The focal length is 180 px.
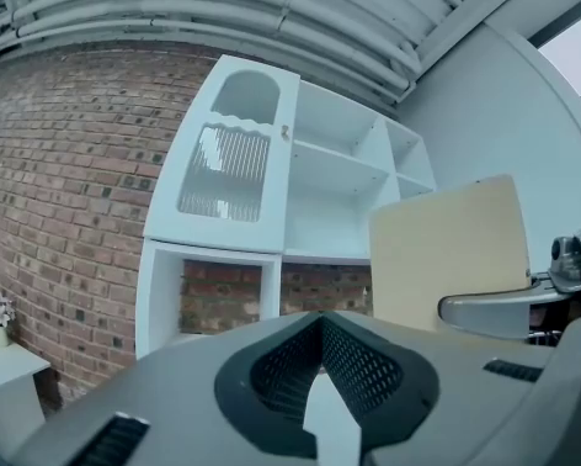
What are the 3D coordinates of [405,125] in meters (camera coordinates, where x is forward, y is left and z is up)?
(1.190, -0.923, 0.888)

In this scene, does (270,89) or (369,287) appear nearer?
(270,89)

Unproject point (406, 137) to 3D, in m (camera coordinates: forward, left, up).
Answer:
(0.756, -0.582, 0.488)

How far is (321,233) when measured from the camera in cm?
74.5

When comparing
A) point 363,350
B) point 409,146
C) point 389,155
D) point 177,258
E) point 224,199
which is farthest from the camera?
point 409,146

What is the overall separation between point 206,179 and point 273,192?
16.4cm

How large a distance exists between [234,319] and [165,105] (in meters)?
1.021

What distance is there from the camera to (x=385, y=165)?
0.641 meters

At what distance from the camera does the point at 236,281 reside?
69.0 cm

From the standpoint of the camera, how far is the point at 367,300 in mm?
831

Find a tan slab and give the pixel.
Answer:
[452,249]

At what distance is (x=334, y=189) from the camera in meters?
0.762

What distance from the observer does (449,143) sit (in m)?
0.834

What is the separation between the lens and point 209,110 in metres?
0.444

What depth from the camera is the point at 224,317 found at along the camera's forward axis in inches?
25.65

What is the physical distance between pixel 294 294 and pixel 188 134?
64.8 centimetres

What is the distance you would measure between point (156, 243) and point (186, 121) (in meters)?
0.314

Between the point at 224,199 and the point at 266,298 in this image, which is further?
the point at 266,298
